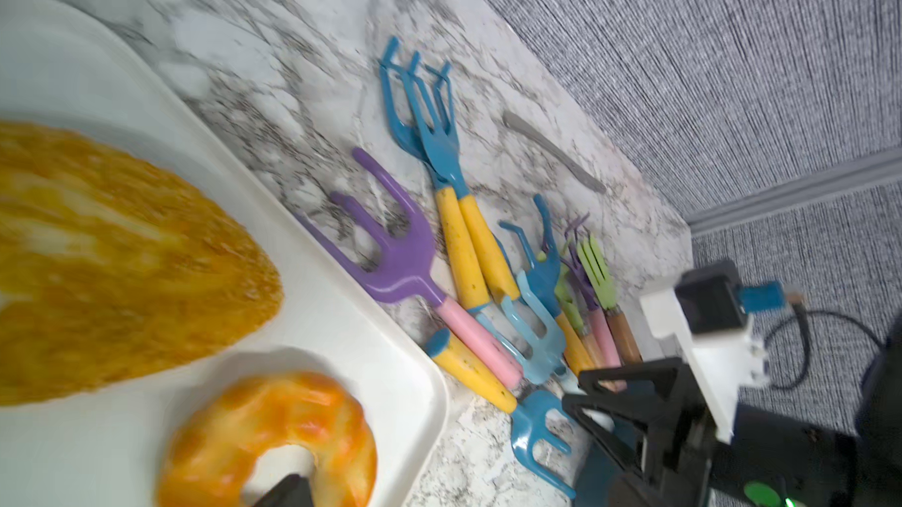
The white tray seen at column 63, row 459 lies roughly 6.7 inches from the fingertips.
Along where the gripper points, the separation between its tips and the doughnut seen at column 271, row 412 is 2.5 inches.
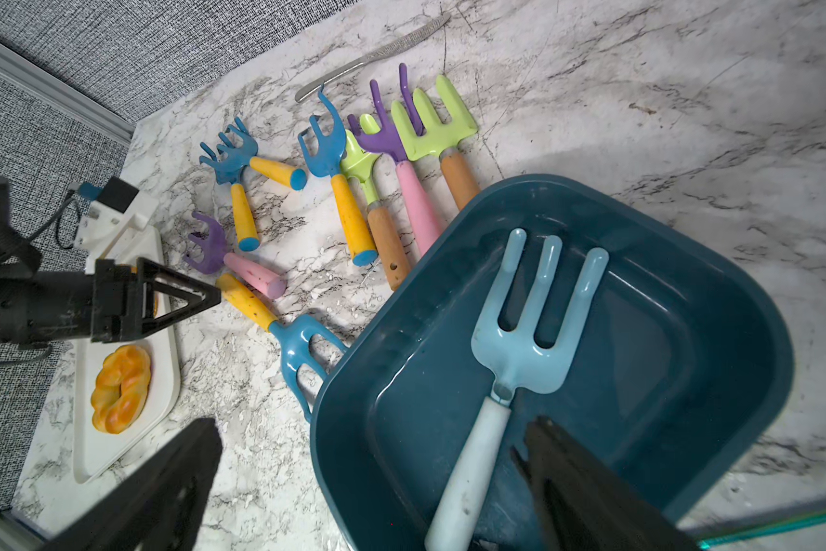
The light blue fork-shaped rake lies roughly 6.8 inches from the fingertips.
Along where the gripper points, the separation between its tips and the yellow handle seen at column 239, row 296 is 10.1 inches.
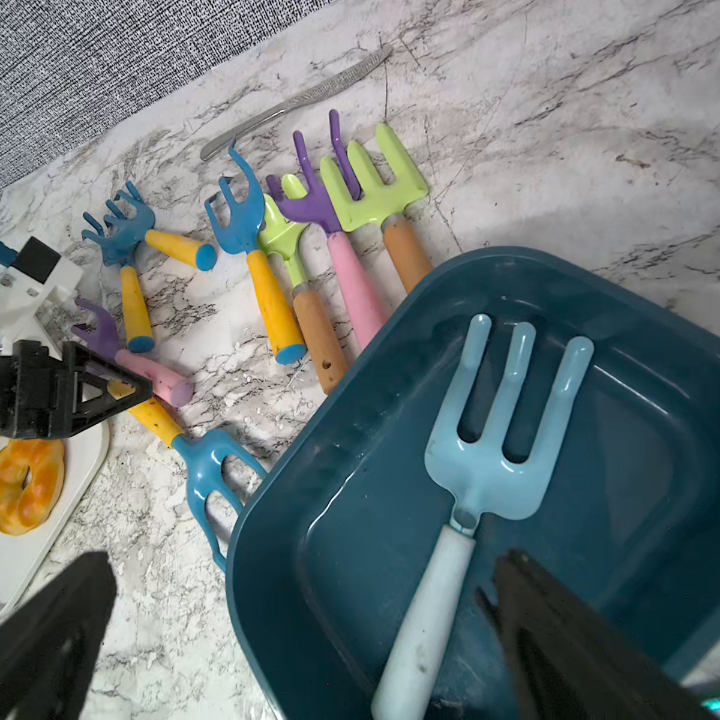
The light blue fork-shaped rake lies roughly 6.7 inches from the fingertips.
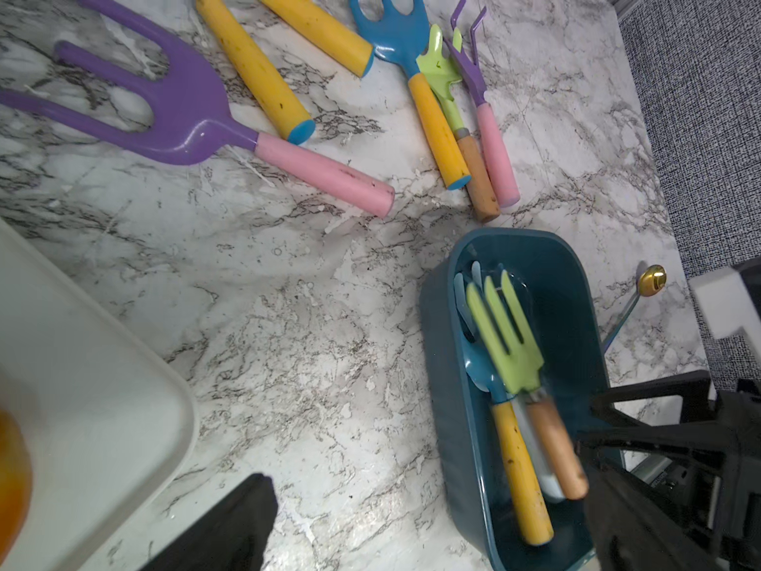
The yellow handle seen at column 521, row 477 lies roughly 7.6 inches from the fingertips.
